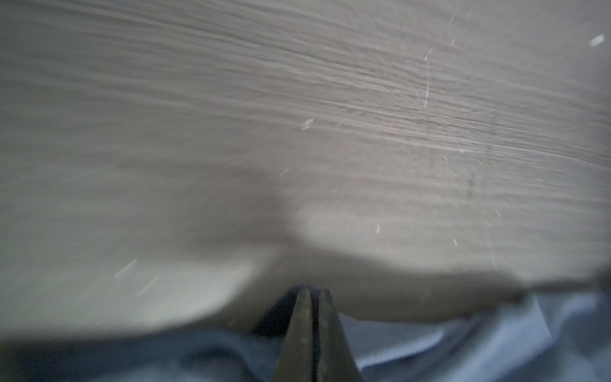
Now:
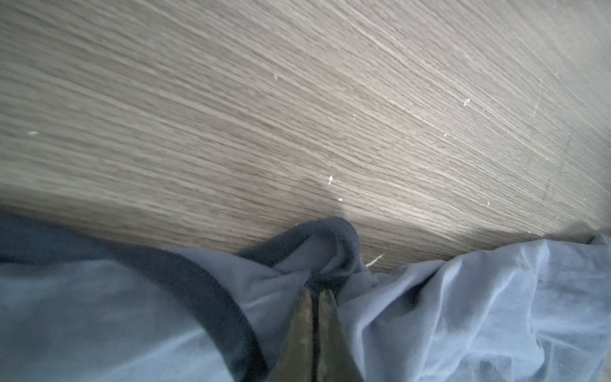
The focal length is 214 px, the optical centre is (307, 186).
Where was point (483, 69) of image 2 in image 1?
[326, 79]
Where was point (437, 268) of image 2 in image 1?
hidden
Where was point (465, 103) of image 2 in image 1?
[307, 128]
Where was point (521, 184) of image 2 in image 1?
[425, 192]
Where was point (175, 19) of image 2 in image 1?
out of view
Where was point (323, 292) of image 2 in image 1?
on the gripper
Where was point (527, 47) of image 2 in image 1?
[392, 28]
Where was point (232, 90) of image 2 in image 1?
out of view
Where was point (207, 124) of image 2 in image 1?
out of view
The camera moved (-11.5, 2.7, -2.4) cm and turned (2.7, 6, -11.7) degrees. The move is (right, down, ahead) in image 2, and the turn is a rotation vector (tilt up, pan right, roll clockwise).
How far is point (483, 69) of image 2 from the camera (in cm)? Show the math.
In image 1: (326, 79)
Lens distortion: small, but non-square pixels can throw off triangulation
Estimated depth: about 14.9 cm
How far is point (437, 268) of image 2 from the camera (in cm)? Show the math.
In image 1: hidden, so can't triangulate
Estimated depth: about 14.1 cm
